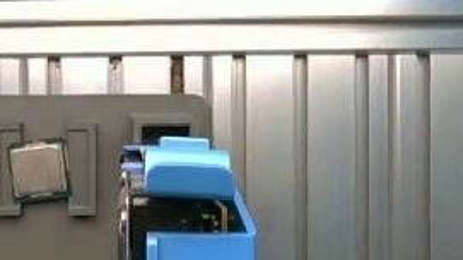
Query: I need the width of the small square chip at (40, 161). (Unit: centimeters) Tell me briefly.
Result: To grasp the small square chip at (40, 161), the gripper must open about 3.6 centimeters.
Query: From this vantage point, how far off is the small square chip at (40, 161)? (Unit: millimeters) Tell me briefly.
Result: The small square chip at (40, 161) lies at roughly 417 millimeters from the camera.
